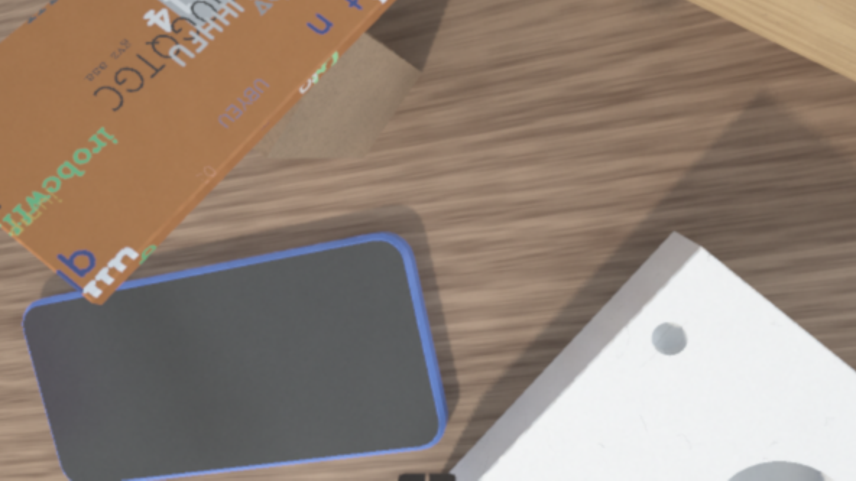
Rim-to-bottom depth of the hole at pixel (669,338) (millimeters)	5
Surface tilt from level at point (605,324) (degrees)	90
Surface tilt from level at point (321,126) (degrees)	90
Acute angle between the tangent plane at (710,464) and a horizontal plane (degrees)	0
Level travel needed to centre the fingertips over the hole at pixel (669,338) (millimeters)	58
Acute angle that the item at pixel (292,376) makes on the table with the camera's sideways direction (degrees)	12
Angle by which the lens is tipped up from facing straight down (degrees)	15
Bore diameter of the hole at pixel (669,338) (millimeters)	9
